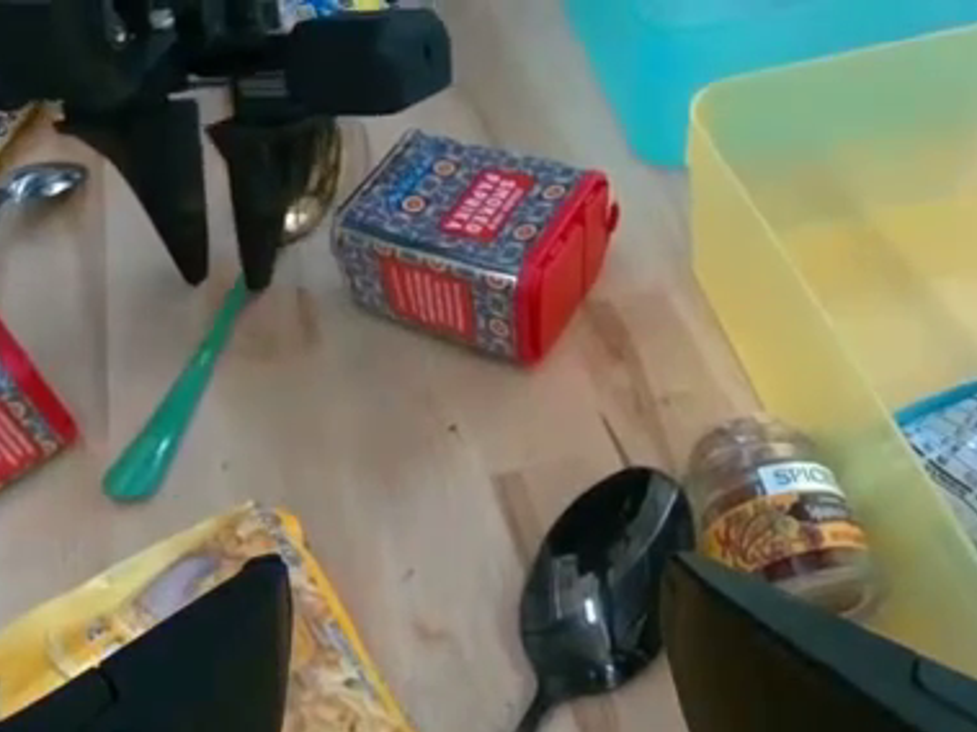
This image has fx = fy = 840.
Is the closest approach of the TCP's axis to the red box at (473,220) within 2 cm? Answer: no
Along the gripper's forward direction, how far do the fingertips have left to the red box at (473,220)? Answer in centimetres. Leave out the unit. Answer: 20.7
